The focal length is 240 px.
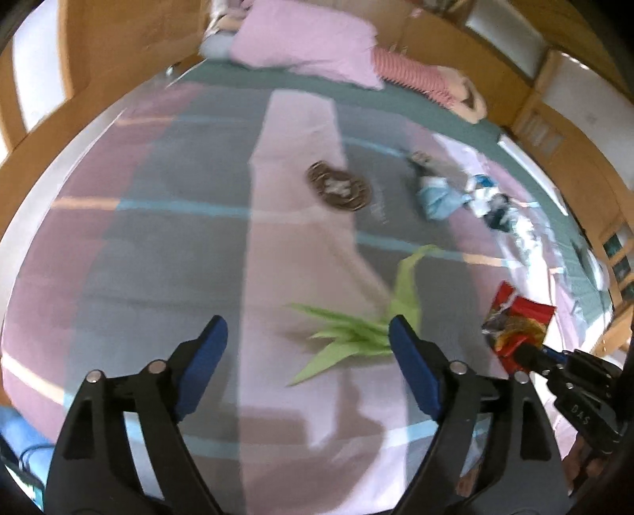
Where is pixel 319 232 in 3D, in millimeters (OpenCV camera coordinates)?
(11, -21, 235)

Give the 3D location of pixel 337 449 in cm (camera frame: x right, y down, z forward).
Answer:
(2.1, 13.9, 13.1)

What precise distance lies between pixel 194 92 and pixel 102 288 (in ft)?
1.405

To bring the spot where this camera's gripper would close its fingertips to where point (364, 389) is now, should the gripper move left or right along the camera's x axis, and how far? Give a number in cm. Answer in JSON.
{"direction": "right", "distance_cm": 4.3}

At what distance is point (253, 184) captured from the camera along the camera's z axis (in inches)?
9.96

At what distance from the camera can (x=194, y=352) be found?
78mm

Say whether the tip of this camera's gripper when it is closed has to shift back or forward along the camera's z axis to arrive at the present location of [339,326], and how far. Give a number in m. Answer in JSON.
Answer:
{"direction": "forward", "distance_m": 0.046}

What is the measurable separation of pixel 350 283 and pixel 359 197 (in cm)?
11.9

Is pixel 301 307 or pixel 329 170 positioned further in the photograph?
pixel 329 170

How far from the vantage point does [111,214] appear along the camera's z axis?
0.636ft

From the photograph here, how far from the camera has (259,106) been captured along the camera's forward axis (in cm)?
37.1

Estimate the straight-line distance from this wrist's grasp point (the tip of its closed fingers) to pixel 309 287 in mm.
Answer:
71

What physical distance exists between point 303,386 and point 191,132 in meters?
0.345

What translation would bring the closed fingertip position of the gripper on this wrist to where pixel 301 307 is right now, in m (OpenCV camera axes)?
(-0.005, 0.007, 0.059)

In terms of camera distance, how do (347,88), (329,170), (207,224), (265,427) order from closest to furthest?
(265,427), (207,224), (329,170), (347,88)

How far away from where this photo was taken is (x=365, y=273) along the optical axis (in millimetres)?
221

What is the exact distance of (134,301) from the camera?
0.517 ft

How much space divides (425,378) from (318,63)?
0.760 m

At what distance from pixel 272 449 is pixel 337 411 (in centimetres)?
5.5

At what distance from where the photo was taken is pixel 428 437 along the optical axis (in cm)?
14.1

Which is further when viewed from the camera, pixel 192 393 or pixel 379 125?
pixel 379 125

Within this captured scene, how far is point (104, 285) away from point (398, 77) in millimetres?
1079

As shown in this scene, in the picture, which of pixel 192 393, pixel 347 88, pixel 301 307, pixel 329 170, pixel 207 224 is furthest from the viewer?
pixel 347 88

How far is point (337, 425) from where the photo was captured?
0.142m

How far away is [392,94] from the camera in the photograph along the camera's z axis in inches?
24.94

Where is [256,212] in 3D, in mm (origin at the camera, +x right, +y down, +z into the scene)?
(-50, -41, 234)

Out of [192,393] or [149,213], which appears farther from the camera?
[149,213]
